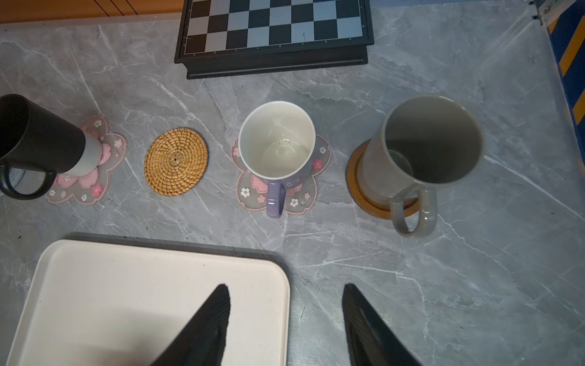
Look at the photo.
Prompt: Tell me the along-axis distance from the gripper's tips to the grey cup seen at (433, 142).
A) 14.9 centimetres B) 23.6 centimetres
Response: A

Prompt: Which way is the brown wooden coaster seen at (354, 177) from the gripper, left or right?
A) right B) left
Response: A

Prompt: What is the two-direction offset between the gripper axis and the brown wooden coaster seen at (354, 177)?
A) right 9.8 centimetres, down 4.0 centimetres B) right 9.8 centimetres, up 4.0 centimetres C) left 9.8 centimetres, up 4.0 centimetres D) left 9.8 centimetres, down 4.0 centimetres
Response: A

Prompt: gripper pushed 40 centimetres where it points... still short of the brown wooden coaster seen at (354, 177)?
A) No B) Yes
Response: A

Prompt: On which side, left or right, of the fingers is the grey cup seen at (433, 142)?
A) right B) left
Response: A

